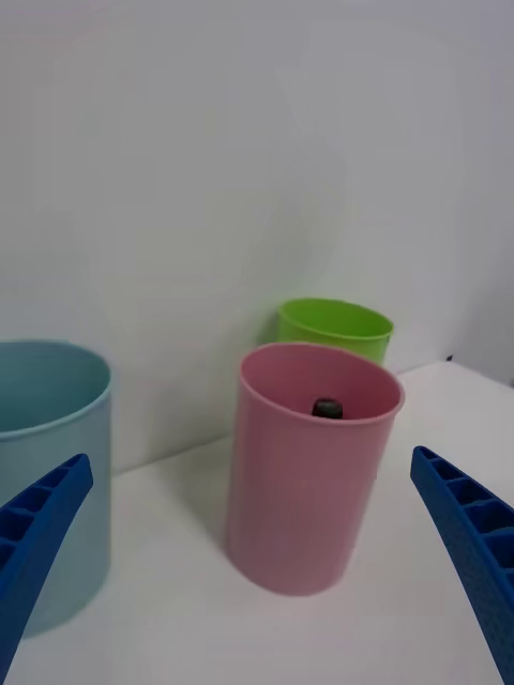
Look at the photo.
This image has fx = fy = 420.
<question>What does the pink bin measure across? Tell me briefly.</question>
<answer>Probably around 13.9cm.</answer>
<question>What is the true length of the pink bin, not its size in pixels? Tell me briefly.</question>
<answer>Around 26.8cm long.</answer>
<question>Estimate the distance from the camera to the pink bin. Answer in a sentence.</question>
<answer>It's about 38.2cm away.</answer>
